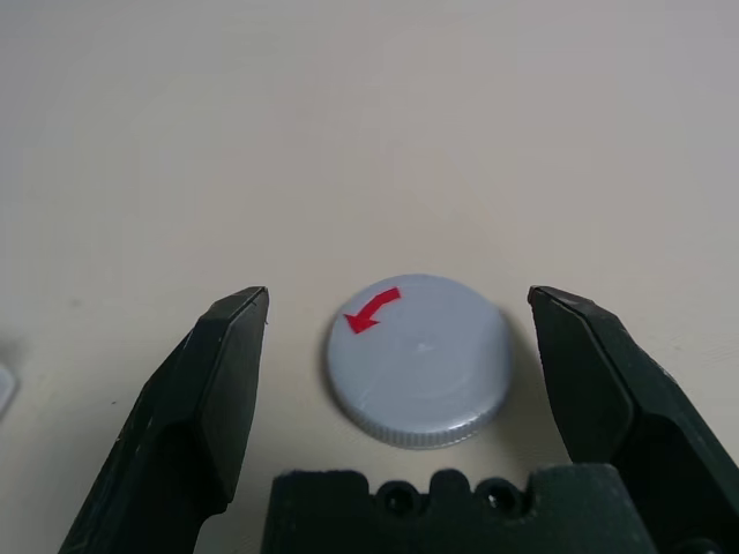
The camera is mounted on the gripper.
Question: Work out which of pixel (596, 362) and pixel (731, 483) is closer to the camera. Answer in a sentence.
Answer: Pixel (731, 483) is nearer the lens.

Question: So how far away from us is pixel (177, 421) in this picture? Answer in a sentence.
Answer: The camera is 75mm from pixel (177, 421).

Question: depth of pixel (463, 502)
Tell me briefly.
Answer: 58mm.

